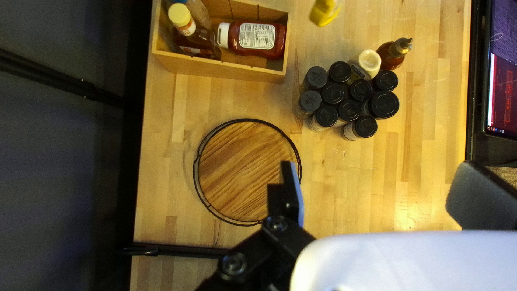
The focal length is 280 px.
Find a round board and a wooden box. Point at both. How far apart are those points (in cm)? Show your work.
Round board: at (243, 149), depth ~ 64.8 cm
Wooden box: at (250, 68), depth ~ 59.5 cm
Gap in the image plane ~ 17.2 cm
Depth gap = 64.8 - 59.5 = 5.3 cm
Straight-line distance = sqrt(gap in the image plane**2 + depth gap**2) = sqrt(17.2**2 + 5.3**2) = 18.0 cm
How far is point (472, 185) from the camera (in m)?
0.134
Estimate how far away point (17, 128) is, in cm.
52.6
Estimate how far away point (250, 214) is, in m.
0.645
